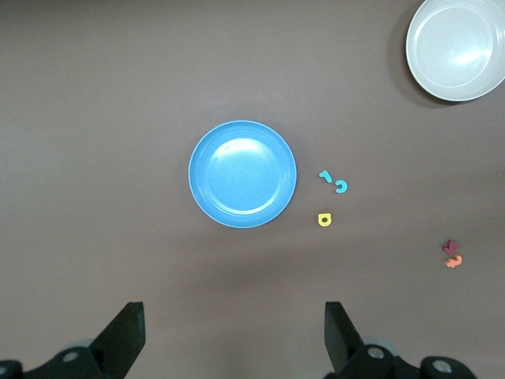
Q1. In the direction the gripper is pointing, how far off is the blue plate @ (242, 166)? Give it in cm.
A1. 41.6

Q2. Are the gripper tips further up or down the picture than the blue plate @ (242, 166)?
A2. Down.

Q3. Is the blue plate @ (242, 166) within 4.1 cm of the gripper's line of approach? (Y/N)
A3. N.

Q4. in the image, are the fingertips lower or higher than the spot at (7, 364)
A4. Higher.

